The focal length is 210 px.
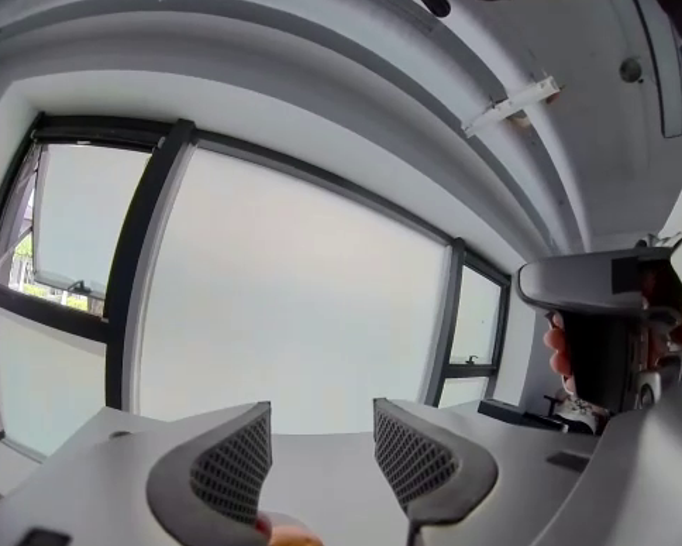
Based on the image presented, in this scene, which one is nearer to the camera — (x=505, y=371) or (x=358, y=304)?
(x=358, y=304)

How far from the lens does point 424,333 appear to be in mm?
1290

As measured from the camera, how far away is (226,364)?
0.751 meters

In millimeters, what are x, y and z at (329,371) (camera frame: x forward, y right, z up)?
(965, -54, -481)

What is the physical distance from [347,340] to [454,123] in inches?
44.58

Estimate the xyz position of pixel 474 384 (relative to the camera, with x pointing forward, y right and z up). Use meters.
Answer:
(1.493, 1.137, -0.901)

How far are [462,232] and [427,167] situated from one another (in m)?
0.571

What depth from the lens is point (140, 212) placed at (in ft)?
1.888

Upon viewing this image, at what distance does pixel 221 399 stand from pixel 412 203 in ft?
4.307

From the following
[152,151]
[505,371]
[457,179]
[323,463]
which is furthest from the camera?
[505,371]

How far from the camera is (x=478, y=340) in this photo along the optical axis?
1530mm

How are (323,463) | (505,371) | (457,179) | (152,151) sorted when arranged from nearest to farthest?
1. (323,463)
2. (152,151)
3. (457,179)
4. (505,371)

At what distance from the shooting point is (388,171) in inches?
34.77

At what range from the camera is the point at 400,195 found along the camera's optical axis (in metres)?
1.045

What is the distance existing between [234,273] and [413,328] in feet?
3.406

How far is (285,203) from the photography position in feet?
3.054

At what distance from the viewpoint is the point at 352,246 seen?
1.079 metres

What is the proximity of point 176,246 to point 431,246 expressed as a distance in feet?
4.618

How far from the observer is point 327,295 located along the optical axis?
3.256 feet

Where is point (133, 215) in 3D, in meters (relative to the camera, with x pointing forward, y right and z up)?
(0.562, -0.739, 0.233)

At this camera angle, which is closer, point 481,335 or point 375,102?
point 375,102

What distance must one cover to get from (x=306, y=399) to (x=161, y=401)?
2.148ft

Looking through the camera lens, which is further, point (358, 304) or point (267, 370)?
point (358, 304)
